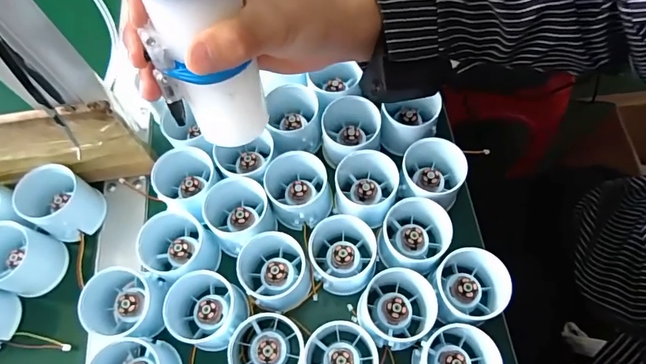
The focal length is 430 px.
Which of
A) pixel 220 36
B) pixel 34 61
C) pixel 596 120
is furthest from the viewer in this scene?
pixel 596 120

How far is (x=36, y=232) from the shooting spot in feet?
1.216

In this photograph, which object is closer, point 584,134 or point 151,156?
point 151,156

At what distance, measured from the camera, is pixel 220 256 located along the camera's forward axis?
0.370 meters

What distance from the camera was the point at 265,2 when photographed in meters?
0.258

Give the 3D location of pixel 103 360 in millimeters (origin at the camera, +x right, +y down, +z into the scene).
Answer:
(-170, 138, 332)

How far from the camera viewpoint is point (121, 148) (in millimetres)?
370

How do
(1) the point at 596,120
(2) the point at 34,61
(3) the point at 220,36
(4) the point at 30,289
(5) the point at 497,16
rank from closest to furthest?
(3) the point at 220,36
(2) the point at 34,61
(5) the point at 497,16
(4) the point at 30,289
(1) the point at 596,120

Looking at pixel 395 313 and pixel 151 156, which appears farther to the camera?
pixel 151 156

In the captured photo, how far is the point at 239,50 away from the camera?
23.3 centimetres

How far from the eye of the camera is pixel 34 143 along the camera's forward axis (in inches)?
13.75

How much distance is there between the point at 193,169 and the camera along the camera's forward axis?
39.4cm

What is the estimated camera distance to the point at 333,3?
28.6 centimetres

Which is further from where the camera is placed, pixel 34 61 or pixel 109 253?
pixel 109 253

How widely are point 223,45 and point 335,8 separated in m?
0.091

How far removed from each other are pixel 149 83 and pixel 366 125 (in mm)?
208

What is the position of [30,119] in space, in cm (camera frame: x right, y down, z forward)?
(-22.2, -4.7, 32.5)

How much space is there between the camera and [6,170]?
0.374 meters

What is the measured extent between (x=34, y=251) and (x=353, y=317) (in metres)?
0.278

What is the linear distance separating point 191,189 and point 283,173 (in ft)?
0.267

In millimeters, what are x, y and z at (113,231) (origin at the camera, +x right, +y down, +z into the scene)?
(-201, 48, 411)

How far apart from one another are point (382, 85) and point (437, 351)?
0.658 ft

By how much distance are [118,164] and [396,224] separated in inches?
10.03
